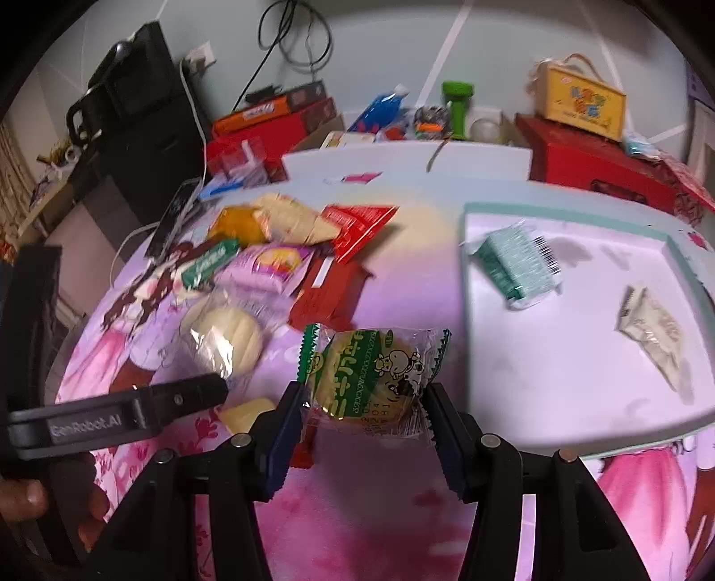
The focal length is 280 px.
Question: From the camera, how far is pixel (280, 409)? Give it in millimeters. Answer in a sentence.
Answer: The depth of pixel (280, 409) is 93 mm.

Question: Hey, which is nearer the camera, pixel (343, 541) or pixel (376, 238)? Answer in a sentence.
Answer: Out of pixel (343, 541) and pixel (376, 238), closest to the camera is pixel (343, 541).

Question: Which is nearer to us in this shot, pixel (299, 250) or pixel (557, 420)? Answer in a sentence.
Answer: Comparing pixel (299, 250) with pixel (557, 420), the nearer to the camera is pixel (557, 420).

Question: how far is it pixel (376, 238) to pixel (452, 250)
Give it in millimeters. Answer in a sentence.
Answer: The distance of pixel (376, 238) from pixel (452, 250) is about 78 mm.

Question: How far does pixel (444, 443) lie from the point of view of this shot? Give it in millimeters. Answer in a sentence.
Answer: From the viewpoint of this photo, pixel (444, 443) is 85 mm away.

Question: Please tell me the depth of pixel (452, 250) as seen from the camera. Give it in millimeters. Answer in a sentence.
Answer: The camera is separated from pixel (452, 250) by 244 mm.

